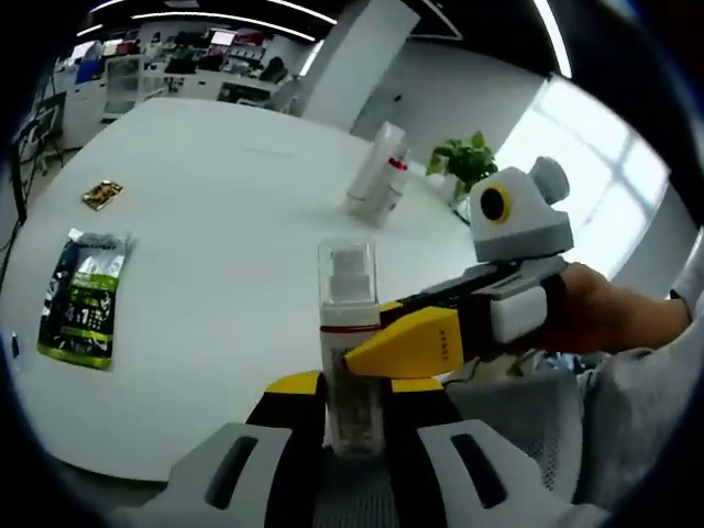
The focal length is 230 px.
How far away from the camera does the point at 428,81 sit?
2343 mm

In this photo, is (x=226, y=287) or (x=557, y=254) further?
(x=226, y=287)

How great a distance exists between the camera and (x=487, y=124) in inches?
76.33

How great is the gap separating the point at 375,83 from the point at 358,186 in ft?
9.448

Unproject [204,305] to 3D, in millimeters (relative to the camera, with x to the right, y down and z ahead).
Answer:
(-142, 38, 183)

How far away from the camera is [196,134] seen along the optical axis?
0.405 metres

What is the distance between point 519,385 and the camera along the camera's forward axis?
17.0 cm

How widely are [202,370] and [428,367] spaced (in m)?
0.169

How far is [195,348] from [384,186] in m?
0.382

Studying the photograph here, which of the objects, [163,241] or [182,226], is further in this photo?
[182,226]

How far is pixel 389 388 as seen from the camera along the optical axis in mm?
86

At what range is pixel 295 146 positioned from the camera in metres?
0.596

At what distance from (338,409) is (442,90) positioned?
3.332 metres

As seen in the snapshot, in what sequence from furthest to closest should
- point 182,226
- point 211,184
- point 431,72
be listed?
1. point 431,72
2. point 211,184
3. point 182,226

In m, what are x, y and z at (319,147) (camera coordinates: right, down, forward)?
(-0.121, -0.382, 0.695)

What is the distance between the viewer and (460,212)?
0.919 metres

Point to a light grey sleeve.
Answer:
(644,413)

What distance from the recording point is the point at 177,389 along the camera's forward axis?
12.0 centimetres
